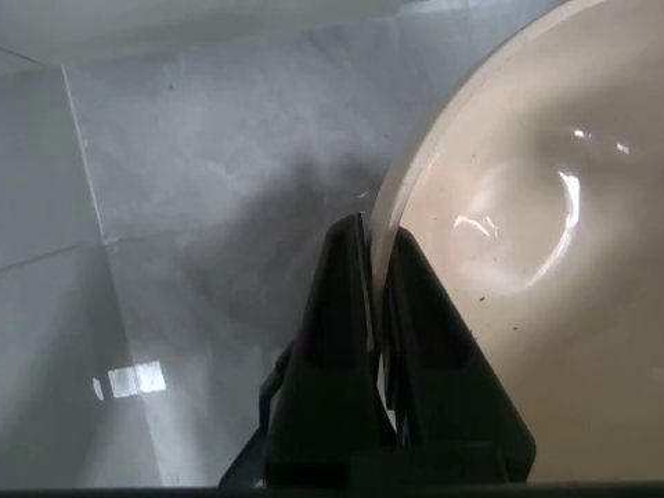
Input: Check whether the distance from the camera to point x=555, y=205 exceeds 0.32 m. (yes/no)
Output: No
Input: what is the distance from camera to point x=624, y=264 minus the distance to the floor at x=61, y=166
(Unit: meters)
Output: -0.417
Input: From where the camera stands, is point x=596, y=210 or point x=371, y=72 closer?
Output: point x=596, y=210
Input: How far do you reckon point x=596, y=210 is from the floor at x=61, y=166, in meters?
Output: 0.603
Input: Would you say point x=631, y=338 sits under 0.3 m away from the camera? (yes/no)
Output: Yes
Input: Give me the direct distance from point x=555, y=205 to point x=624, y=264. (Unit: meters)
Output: 0.030
